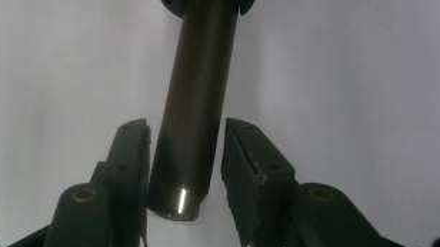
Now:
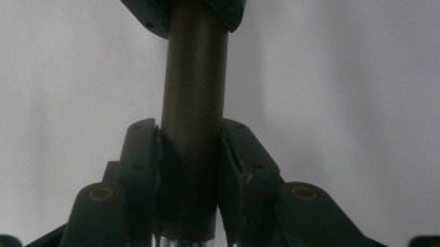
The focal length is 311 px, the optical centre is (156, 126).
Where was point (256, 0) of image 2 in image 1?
[261, 17]
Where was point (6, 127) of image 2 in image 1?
[7, 112]
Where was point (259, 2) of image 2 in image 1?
[263, 18]
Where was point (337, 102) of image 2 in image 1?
[327, 113]
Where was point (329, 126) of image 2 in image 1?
[318, 134]
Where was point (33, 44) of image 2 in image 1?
[43, 35]
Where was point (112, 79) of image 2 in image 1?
[119, 75]
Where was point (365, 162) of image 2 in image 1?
[347, 168]
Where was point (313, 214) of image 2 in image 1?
on the gripper
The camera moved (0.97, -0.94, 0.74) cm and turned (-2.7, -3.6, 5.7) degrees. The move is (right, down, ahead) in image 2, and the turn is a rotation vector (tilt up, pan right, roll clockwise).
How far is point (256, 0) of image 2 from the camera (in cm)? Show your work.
In image 1: (261, 17)
Lens distortion: small
Corrected for the turn = (261, 17) rotated by (2.7, 3.6, -5.7) degrees = (273, -14)
Shift in x = 273 − 256 = 17 px
Pixels from centre = 273 − 156 = 117 px
Depth = (focal length × move right − pixels from centre × move ahead) ÷ shift = (311 × 0.97 − 117 × 0.74) ÷ 17 = (301.67 − 86.58) ÷ 17 = 215.09 ÷ 17 = 12.7 cm
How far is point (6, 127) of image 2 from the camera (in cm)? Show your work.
In image 1: (7, 112)
Lens distortion: small
Corrected for the turn = (7, 112) rotated by (2.7, 3.6, -5.7) degrees = (29, 111)
Shift in x = 29 − 6 = 23 px
Pixels from centre = 29 − 156 = -127 px
Depth = (focal length × move right − pixels from centre × move ahead) ÷ shift = (311 × 0.97 − (-127) × 0.74) ÷ 23 = (301.67 − (-93.98)) ÷ 23 = 395.65 ÷ 23 = 17.2 cm
